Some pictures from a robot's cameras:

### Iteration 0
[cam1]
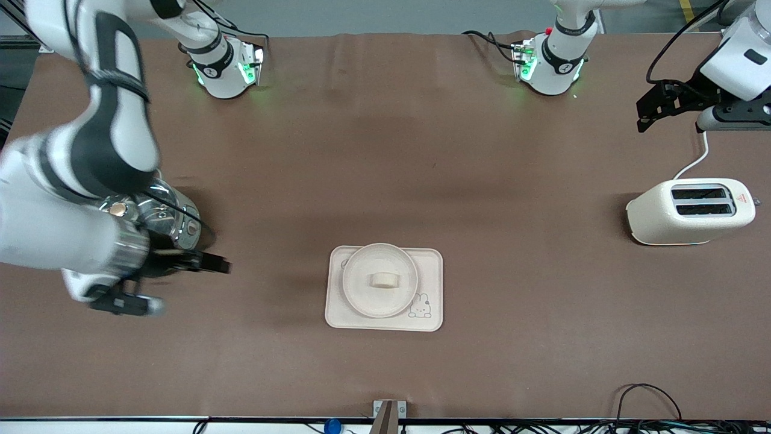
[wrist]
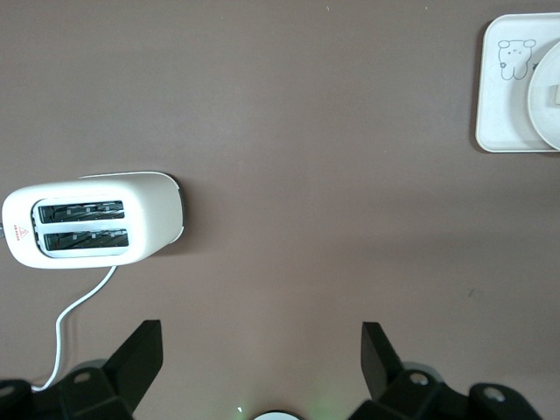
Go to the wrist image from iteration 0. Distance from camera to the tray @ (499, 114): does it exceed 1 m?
No.

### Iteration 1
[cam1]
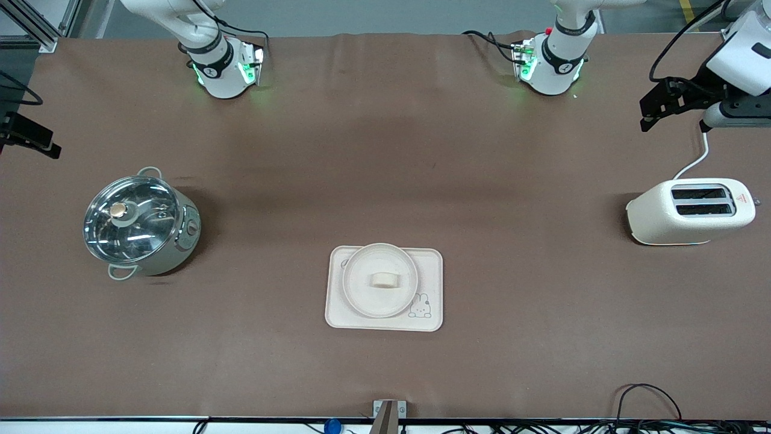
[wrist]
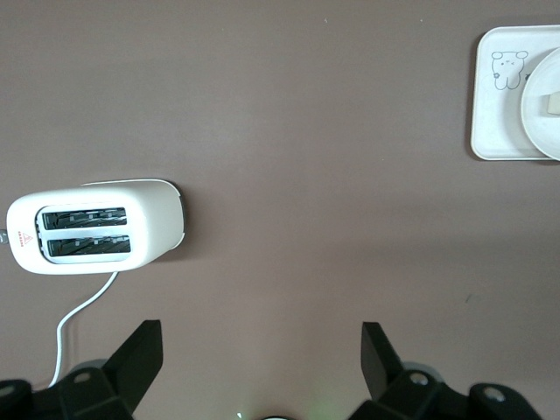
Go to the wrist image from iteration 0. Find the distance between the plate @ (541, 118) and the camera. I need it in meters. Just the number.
0.581
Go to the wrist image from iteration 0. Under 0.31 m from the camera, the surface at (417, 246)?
No.
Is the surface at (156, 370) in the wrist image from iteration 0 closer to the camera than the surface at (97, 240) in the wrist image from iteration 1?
Yes.
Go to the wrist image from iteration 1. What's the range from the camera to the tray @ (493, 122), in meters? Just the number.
0.597
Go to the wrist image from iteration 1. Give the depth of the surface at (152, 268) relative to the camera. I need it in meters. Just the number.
0.661
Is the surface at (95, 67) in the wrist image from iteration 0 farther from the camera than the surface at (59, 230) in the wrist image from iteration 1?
Yes.
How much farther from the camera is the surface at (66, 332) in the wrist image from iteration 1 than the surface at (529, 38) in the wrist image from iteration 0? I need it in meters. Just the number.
0.125
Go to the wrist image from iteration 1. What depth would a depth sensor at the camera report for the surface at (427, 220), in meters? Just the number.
0.627
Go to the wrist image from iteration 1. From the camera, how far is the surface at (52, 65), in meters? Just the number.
0.615
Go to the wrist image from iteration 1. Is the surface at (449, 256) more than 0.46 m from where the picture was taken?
Yes.
